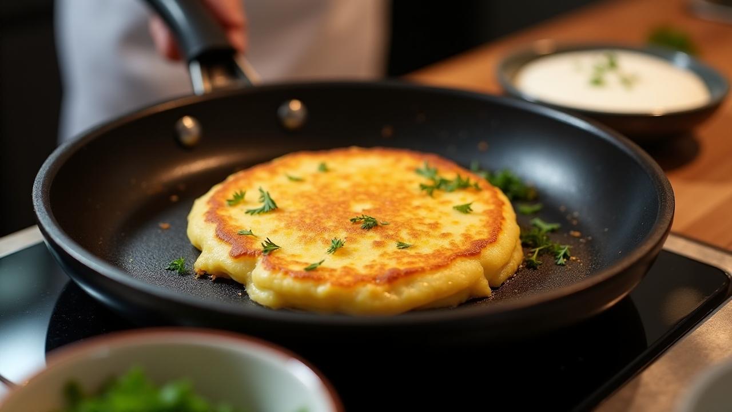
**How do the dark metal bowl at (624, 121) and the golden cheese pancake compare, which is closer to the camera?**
golden cheese pancake

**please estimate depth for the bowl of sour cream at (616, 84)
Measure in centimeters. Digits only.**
71.0

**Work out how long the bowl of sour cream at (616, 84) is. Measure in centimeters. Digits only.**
14.0

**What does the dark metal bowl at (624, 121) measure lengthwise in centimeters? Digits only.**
12.7

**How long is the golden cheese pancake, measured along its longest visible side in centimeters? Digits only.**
14.5

